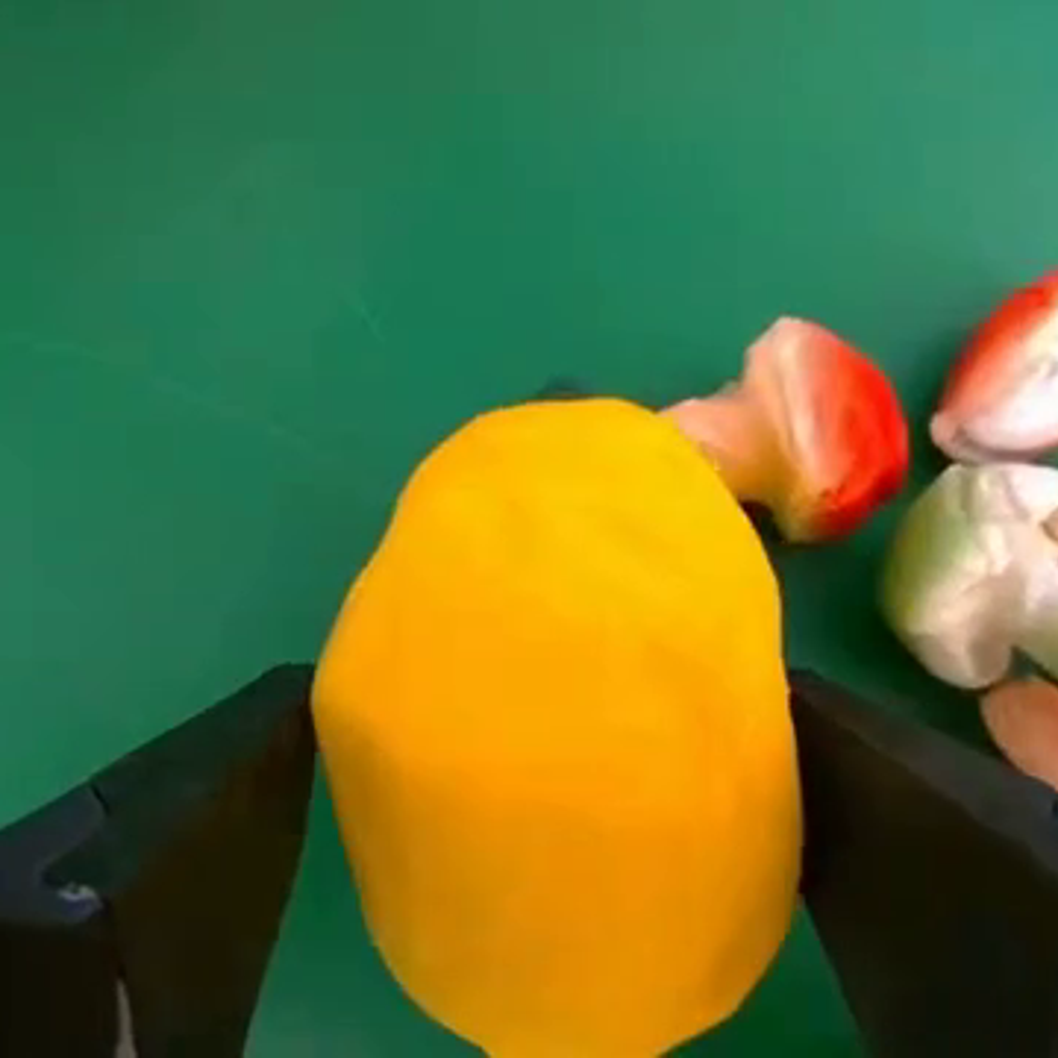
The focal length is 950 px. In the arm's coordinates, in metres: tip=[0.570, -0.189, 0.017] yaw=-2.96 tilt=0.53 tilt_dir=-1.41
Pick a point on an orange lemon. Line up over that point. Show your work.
Orange lemon: pixel (559, 739)
Going straight down, the gripper lands at: (551, 706)
Error right in the picture ≈ -0.002 m
Error up in the picture ≈ -0.004 m
Picture right, in the arm's axes = (cos(yaw), sin(yaw)) = (cos(-2.96), sin(-2.96)) = (-0.984, -0.181)
Picture up, in the arm's axes = (-sin(yaw), cos(yaw)) = (0.181, -0.984)
Move = error right × picture right + error up × picture up = -0.002 × (-0.984, -0.181) + (-0.004) × (0.181, -0.984) = (0.001, 0.004) m
Goal = tip + move = (0.570, -0.189) + (0.001, 0.004) = (0.571, -0.185) m
Distance to move = √(0.001² + 0.004²) = 0.004 m
Lined up before moving (within 0.02 m)? 0.004 < 0.02, so yes
